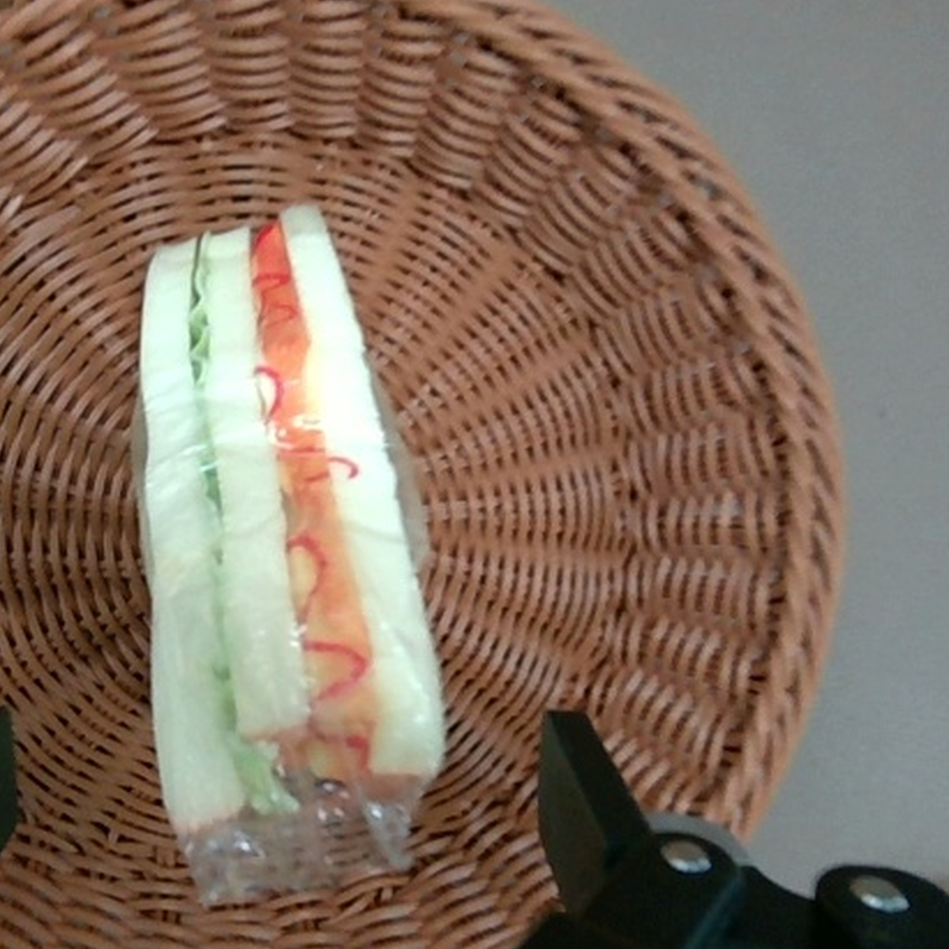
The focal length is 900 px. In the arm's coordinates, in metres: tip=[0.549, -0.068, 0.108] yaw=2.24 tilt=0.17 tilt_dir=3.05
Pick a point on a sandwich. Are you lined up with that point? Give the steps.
Sandwich: at (278, 566)
Spot straight below the gripper: (284, 725)
Error right in the image ≈ 0.000 m
Error up in the image ≈ 0.028 m
Image right, in the arm's axes = (cos(yaw), sin(yaw)) = (cos(2.24), sin(2.24)) = (-0.620, 0.784)
Image up, in the arm's axes = (-sin(yaw), cos(yaw)) = (-0.784, -0.620)
Move = error right · image right + error up · image up = 0.000 · (-0.620, 0.784) + 0.028 · (-0.784, -0.620) = (-0.022, -0.017) m
Target = tip + move = (0.549, -0.068) + (-0.022, -0.017) = (0.527, -0.085) m
Length of the move = √((-0.022)² + (-0.017)²) = 0.028 m
Lined up (within 0.02 m)? 0.028 ≥ 0.02, so no
